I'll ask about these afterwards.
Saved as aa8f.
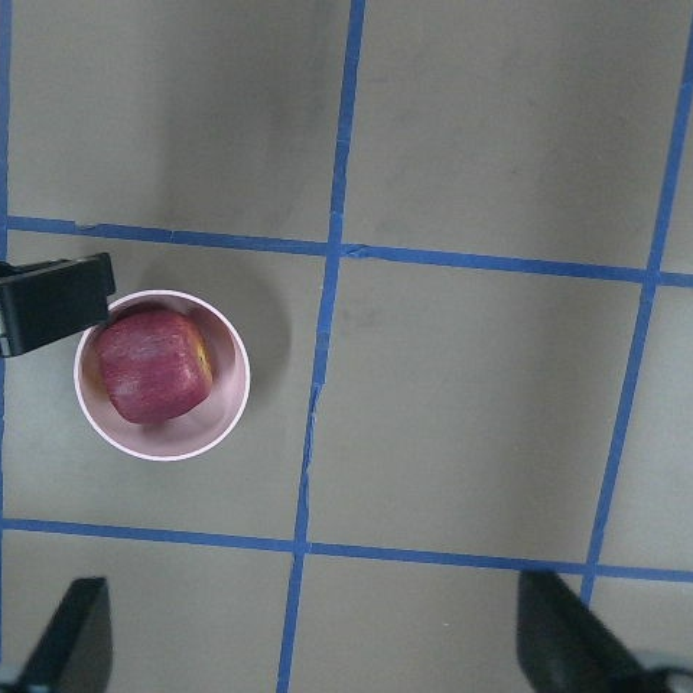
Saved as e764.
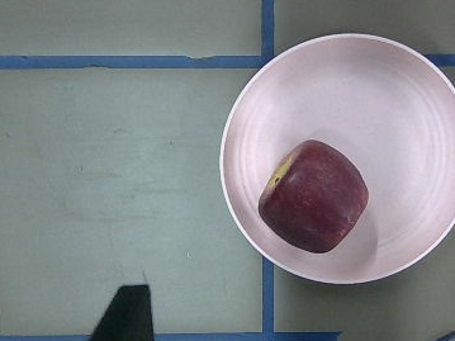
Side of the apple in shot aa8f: left.
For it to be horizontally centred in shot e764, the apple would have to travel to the left.
